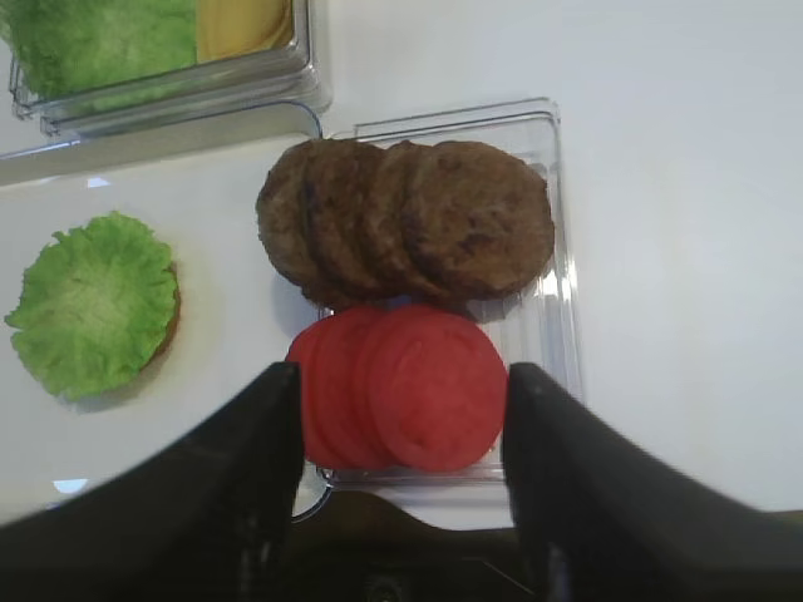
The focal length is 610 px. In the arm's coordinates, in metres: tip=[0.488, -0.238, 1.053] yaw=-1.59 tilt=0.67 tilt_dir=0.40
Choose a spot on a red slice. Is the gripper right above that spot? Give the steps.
Red slice: pixel (439, 375)
Where the gripper would land: (526, 417)
Error right in the image ≈ -0.039 m
Error up in the image ≈ 0.020 m
Image right, in the arm's axes = (cos(yaw), sin(yaw)) = (cos(-1.59), sin(-1.59)) = (-0.019, -1.000)
Image up, in the arm's axes = (-sin(yaw), cos(yaw)) = (1.000, -0.019)
Move = error right × image right + error up × image up = -0.039 × (-0.019, -1.000) + 0.020 × (1.000, -0.019) = (0.021, 0.039) m
New position = tip + move = (0.488, -0.238) + (0.021, 0.039) = (0.509, -0.199) m
Length of the move = √(0.021² + 0.039²) = 0.044 m
Lined up (within 0.02 m)? 0.044 ≥ 0.02, so no
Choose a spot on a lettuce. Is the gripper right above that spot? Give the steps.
Lettuce: pixel (93, 314)
Where the gripper would land: (526, 417)
Error right in the image ≈ -0.262 m
Error up in the image ≈ 0.062 m
Image right, in the arm's axes = (cos(yaw), sin(yaw)) = (cos(-1.59), sin(-1.59)) = (-0.019, -1.000)
Image up, in the arm's axes = (-sin(yaw), cos(yaw)) = (1.000, -0.019)
Move = error right × image right + error up × image up = -0.262 × (-0.019, -1.000) + 0.062 × (1.000, -0.019) = (0.067, 0.261) m
New position = tip + move = (0.488, -0.238) + (0.067, 0.261) = (0.555, 0.023) m
Length of the move = √(0.067² + 0.261²) = 0.269 m
Lined up (within 0.02 m)? 0.269 ≥ 0.02, so no
